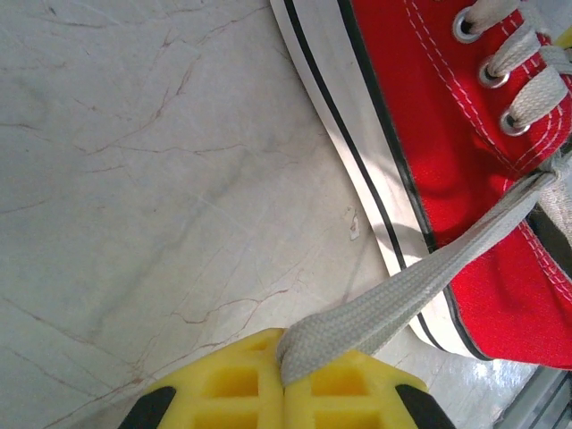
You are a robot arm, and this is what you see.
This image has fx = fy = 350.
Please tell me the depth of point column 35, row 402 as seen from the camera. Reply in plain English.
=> Point column 35, row 402 sits 8.0 cm from the camera.
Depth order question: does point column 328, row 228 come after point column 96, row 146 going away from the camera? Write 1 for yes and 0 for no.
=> 1
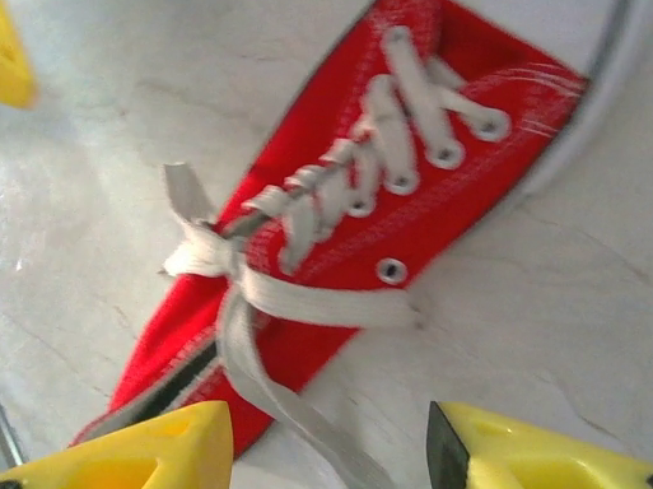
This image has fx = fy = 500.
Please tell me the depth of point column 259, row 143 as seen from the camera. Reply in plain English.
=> Point column 259, row 143 sits 22.2 cm from the camera.
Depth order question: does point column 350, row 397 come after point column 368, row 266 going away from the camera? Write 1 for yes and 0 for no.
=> 1
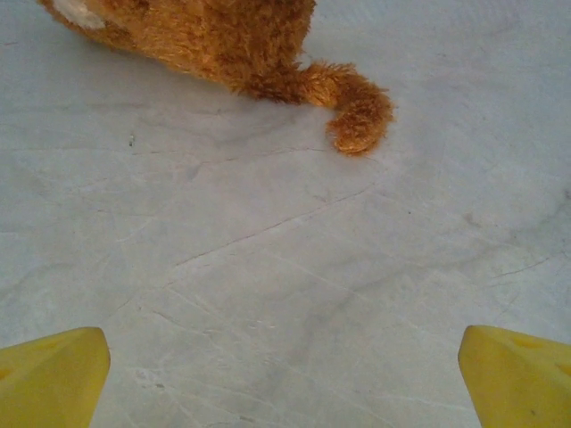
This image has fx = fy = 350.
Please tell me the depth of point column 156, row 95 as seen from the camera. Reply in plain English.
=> Point column 156, row 95 sits 21.3 cm from the camera.
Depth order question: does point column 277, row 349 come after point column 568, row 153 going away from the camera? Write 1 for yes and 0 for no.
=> 0
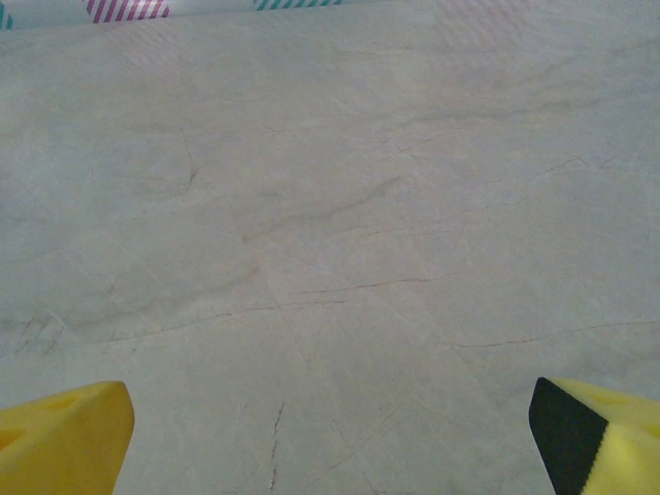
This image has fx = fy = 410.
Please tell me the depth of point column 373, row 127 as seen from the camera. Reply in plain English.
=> Point column 373, row 127 sits 26.0 cm from the camera.
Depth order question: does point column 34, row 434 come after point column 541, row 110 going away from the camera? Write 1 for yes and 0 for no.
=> 0
